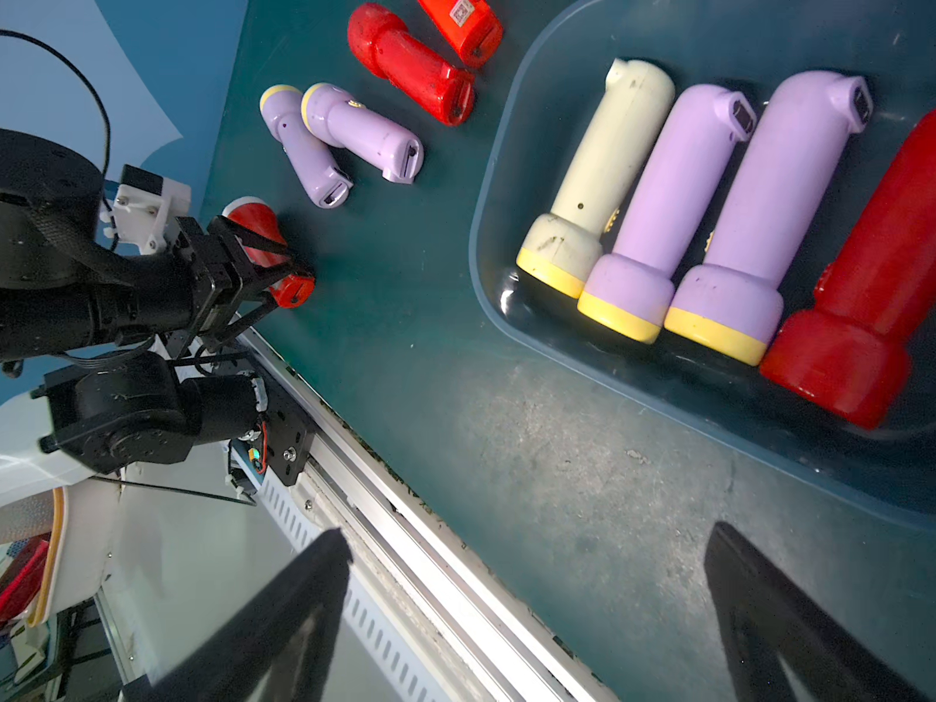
fingertips to the storage box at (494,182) under 40 centimeters?
Yep.

Right or left: which way to slide the gripper toward the red boxed flashlight at (902,254)?
Right.

How far left or right of the fingertips is the pale green flashlight at (598,175)?
4.5 centimeters right.

